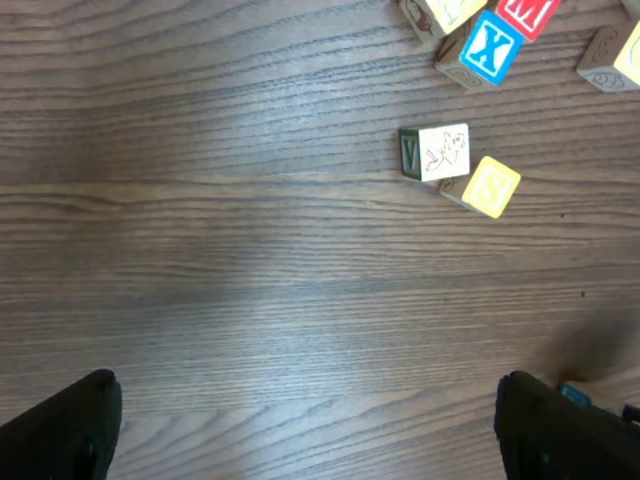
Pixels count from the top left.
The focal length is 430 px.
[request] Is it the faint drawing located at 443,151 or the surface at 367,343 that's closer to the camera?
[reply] The faint drawing located at 443,151.
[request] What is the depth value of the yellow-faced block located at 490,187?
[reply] 26.4 centimeters.
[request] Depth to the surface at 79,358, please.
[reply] 26.9 centimeters.
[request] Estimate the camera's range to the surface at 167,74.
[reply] 23.9 centimeters.
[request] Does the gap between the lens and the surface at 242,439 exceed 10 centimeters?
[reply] Yes.
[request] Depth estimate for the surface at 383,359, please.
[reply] 31.6 centimeters.
